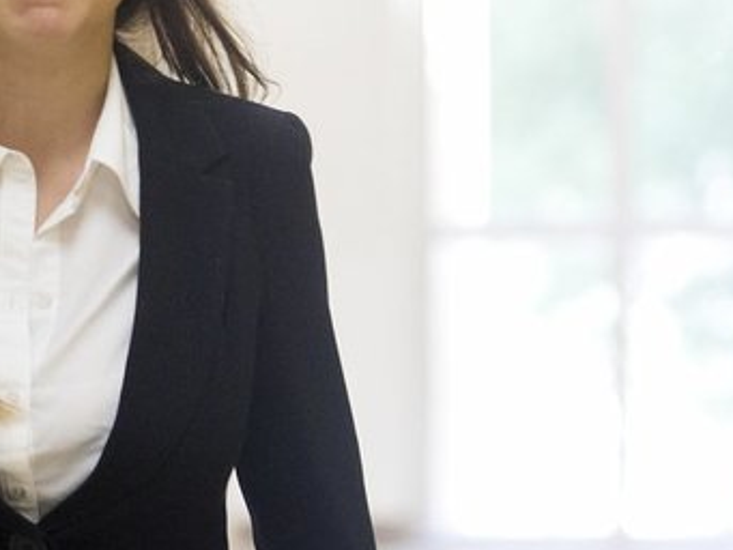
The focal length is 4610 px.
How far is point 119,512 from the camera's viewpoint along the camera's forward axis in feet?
10.9

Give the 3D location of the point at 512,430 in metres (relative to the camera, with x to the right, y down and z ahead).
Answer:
(0.56, 0.60, 17.70)

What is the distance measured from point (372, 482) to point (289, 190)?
1369 cm

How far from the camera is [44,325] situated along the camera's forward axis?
3.40 m

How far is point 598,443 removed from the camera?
1770cm

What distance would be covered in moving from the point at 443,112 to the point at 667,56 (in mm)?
884

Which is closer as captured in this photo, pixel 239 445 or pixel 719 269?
pixel 239 445

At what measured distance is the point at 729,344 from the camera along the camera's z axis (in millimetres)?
17599

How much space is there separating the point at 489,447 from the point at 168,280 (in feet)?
46.9

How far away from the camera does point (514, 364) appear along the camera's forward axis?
17.7m

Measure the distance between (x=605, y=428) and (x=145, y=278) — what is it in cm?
1438

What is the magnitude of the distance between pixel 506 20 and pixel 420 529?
199 cm

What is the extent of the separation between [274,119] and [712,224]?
46.0ft

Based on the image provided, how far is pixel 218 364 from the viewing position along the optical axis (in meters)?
3.42

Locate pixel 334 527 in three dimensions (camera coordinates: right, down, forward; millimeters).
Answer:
(-25, 195, 3569)

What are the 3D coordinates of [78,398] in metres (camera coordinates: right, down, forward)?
(-0.21, 0.09, 3.37)

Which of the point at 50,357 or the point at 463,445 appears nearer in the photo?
the point at 50,357

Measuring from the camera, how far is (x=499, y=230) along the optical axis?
17643mm

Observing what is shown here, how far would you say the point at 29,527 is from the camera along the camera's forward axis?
331 centimetres

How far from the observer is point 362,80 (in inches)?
670

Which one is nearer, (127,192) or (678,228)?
(127,192)
